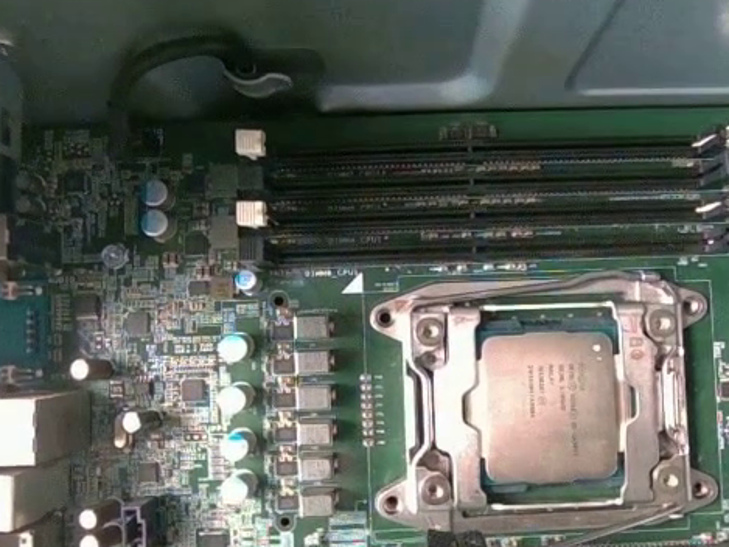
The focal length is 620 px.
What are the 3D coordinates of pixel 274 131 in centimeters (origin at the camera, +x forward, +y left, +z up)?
(19.5, 2.7, 4.4)

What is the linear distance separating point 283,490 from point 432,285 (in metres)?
0.076

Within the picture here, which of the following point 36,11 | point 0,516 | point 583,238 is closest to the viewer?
point 36,11

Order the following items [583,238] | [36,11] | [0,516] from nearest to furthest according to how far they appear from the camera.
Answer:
[36,11] < [0,516] < [583,238]

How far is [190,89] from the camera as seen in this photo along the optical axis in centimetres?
18.0

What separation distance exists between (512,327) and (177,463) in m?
0.108

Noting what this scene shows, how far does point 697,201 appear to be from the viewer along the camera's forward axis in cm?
18.0

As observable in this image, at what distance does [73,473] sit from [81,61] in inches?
4.60

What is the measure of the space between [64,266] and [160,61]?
77 millimetres

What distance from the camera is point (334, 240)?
0.189 meters

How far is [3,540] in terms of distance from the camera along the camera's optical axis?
0.559 feet

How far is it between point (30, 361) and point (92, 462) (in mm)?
35

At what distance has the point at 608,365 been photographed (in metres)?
0.173

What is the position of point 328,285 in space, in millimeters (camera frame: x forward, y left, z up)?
(189, 11, -4)

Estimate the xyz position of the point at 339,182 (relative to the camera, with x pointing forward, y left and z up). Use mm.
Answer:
(189, 7, 27)

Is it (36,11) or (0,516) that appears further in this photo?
(0,516)

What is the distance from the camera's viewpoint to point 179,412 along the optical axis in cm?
18.7

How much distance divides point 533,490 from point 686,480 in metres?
0.045

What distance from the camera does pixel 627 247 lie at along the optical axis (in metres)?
0.182

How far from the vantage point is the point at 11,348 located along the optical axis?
0.185m

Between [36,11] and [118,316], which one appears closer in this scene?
[36,11]

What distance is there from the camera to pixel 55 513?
182 millimetres

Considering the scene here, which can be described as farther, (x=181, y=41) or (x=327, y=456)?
(x=327, y=456)
